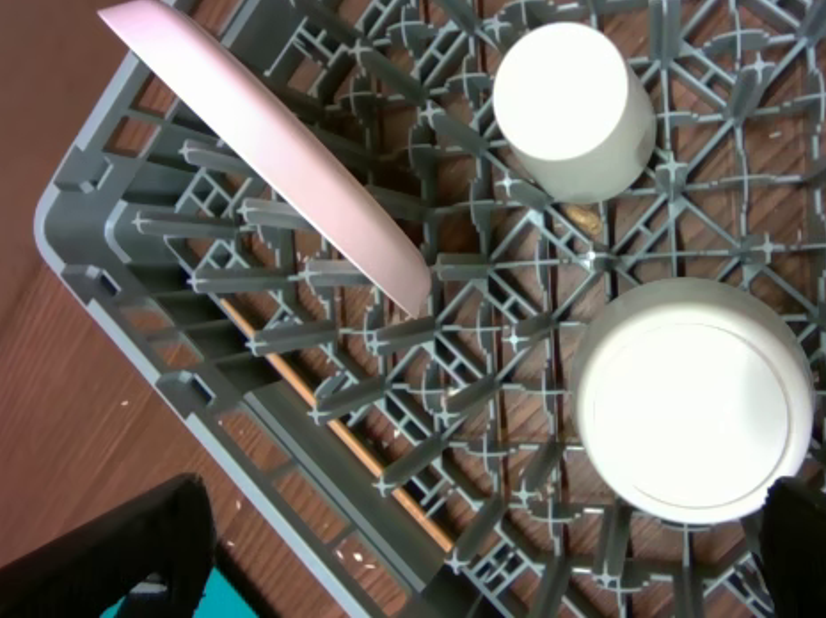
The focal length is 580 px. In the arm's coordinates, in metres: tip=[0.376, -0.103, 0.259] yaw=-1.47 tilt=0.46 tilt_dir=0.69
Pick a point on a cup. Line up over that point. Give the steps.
Cup: at (574, 114)
Where the gripper would land: (589, 355)
Offset right in the image ≈ -0.006 m
Offset up in the image ≈ 0.103 m
Image right, in the arm's axes = (cos(yaw), sin(yaw)) = (cos(-1.47), sin(-1.47)) = (0.101, -0.995)
Image up, in the arm's axes = (-sin(yaw), cos(yaw)) = (0.995, 0.101)
Move = offset right × image right + offset up × image up = -0.006 × (0.101, -0.995) + 0.103 × (0.995, 0.101) = (0.102, 0.016) m
Target = tip + move = (0.376, -0.103) + (0.102, 0.016) = (0.478, -0.087) m
Distance to move = √(0.102² + 0.016²) = 0.103 m
Lined up before moving (within 0.02 m)? 0.103 ≥ 0.02, so no
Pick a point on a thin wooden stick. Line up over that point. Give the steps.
Thin wooden stick: at (238, 318)
Where the gripper would land: (589, 355)
Offset right in the image ≈ -0.253 m
Offset up in the image ≈ 0.001 m
Image right, in the arm's axes = (cos(yaw), sin(yaw)) = (cos(-1.47), sin(-1.47)) = (0.101, -0.995)
Image up, in the arm's axes = (-sin(yaw), cos(yaw)) = (0.995, 0.101)
Move = offset right × image right + offset up × image up = -0.253 × (0.101, -0.995) + 0.001 × (0.995, 0.101) = (-0.025, 0.252) m
Target = tip + move = (0.376, -0.103) + (-0.025, 0.252) = (0.351, 0.149) m
Distance to move = √((-0.025)² + 0.252²) = 0.253 m
Lined up before moving (within 0.02 m)? 0.253 ≥ 0.02, so no
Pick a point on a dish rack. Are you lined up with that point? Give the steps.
Dish rack: at (812, 198)
Where the gripper would land: (589, 355)
Offset right in the image ≈ 0.108 m
Offset up in the image ≈ 0.078 m
Image right, in the arm's axes = (cos(yaw), sin(yaw)) = (cos(-1.47), sin(-1.47)) = (0.101, -0.995)
Image up, in the arm's axes = (-sin(yaw), cos(yaw)) = (0.995, 0.101)
Move = offset right × image right + offset up × image up = 0.108 × (0.101, -0.995) + 0.078 × (0.995, 0.101) = (0.089, -0.100) m
Target = tip + move = (0.376, -0.103) + (0.089, -0.100) = (0.465, -0.203) m
Distance to move = √(0.089² + (-0.100)²) = 0.134 m
Lined up (within 0.02 m)? 0.134 ≥ 0.02, so no
